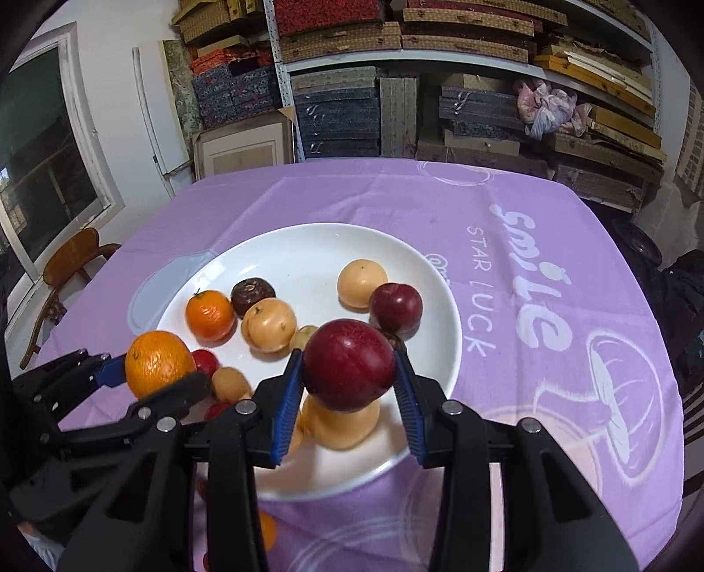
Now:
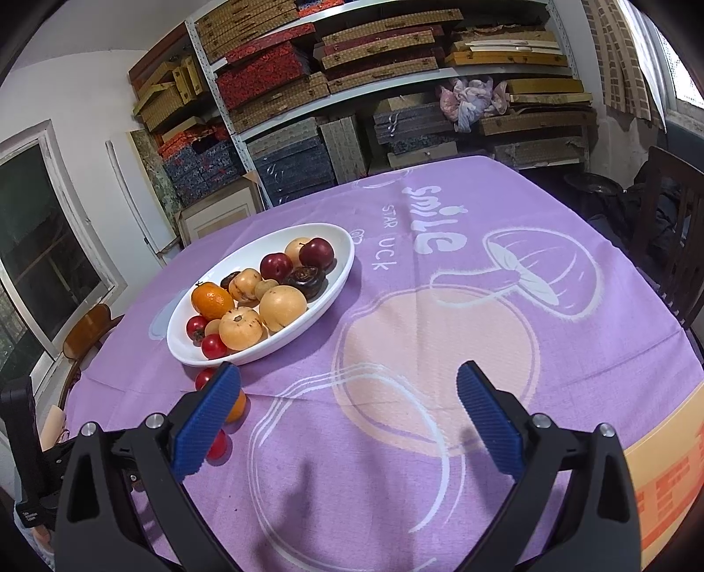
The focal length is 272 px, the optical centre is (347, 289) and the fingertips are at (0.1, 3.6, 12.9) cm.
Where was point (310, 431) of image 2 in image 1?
out of view
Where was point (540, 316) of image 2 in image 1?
[610, 475]
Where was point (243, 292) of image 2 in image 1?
[261, 343]
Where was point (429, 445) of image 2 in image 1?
out of view
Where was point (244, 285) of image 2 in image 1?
[266, 332]
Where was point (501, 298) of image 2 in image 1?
[591, 446]
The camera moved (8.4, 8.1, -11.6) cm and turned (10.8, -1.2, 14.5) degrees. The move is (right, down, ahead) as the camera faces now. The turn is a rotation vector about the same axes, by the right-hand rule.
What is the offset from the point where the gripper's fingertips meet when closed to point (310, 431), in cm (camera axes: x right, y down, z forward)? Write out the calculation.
Match in image 1: out of view, so can't triangulate
Depth ≈ 17.0 cm
Right of the camera ≈ -2.6 cm
Down from the camera ≈ 9.9 cm
From the fingertips = (right, down, depth) − fingertips = (-2.6, 9.9, 17.0) − (0.1, 3.6, 12.9) = (-2.7, 6.3, 4.1) cm
Between the fingers? no
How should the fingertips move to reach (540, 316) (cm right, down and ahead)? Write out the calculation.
Match in image 1: (610, 475)
Lens distortion: too large to triangulate
Depth ≈ 17.6 cm
Right of the camera ≈ 15.4 cm
Down from the camera ≈ 2.1 cm
From the fingertips = (right, down, depth) − fingertips = (15.4, 2.1, 17.6) − (0.1, 3.6, 12.9) = (15.3, -1.5, 4.7) cm
Between the fingers? no
